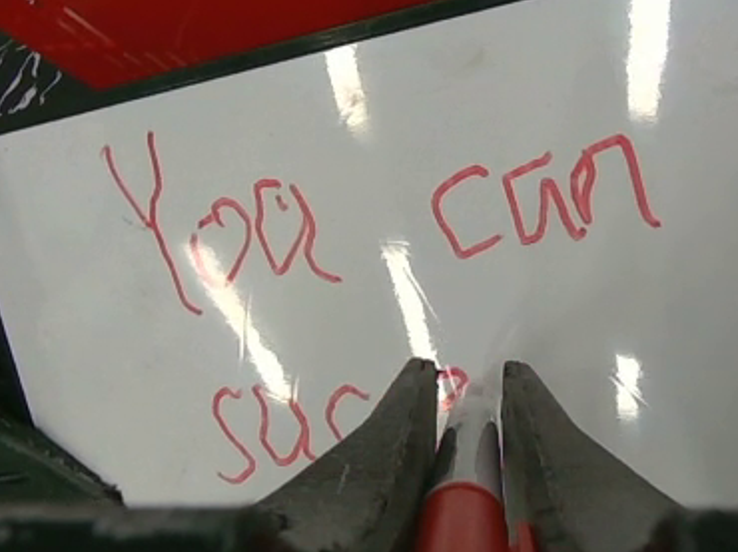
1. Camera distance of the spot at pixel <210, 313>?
25.7 centimeters.
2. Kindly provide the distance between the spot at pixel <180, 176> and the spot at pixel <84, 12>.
18.5 centimeters.
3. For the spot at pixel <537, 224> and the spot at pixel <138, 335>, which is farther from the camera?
The spot at pixel <138, 335>.
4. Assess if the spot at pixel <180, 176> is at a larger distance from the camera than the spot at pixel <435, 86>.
Yes.
